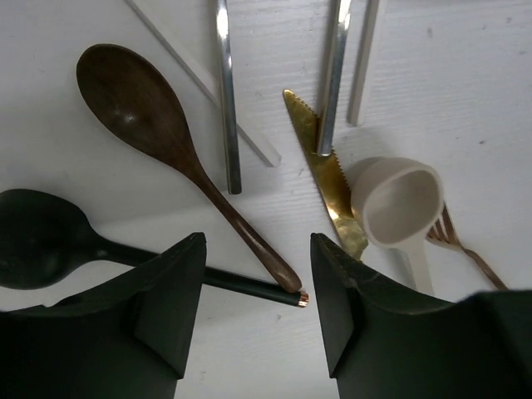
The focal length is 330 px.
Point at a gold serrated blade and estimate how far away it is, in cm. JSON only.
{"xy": [327, 174], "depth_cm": 17.6}
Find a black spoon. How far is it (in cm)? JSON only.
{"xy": [48, 238], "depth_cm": 14.4}
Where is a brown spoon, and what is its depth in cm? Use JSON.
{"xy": [122, 87], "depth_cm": 12.6}
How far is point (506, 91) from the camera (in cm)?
17.8
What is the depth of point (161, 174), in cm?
16.1
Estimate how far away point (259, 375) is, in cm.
23.4
